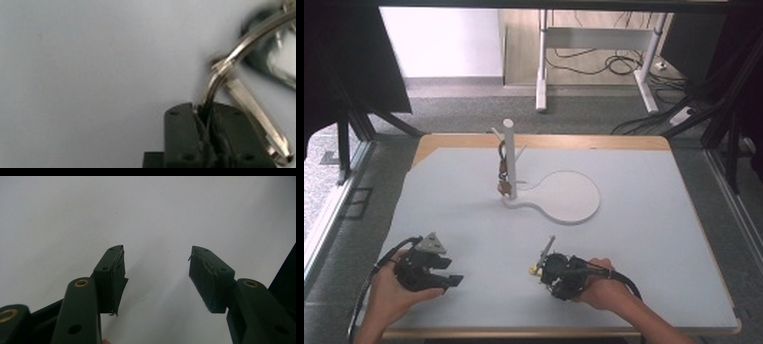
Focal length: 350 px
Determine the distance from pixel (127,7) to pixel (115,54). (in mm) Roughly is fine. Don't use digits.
fifteen millimetres
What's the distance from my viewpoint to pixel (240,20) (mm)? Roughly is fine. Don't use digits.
one hundred seven millimetres
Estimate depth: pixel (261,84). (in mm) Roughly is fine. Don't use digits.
one hundred seven millimetres
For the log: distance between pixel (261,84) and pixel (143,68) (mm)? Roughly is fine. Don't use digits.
thirty-seven millimetres
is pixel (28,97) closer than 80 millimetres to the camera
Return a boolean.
false
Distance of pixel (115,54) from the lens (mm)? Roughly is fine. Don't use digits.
one hundred twelve millimetres
